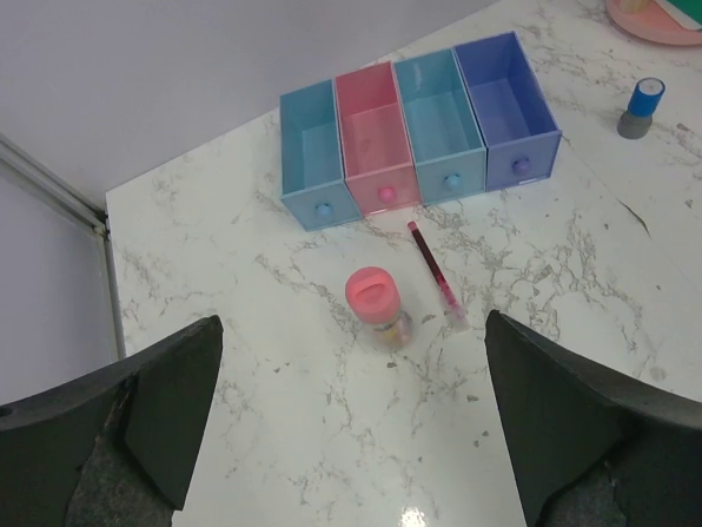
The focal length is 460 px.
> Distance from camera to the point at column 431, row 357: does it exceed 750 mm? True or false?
false
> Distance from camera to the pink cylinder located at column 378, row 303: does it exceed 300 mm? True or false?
true
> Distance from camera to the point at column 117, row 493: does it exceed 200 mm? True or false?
false
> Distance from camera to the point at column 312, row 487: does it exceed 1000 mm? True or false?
false
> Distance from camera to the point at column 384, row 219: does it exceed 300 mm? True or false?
true
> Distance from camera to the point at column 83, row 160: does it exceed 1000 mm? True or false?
false
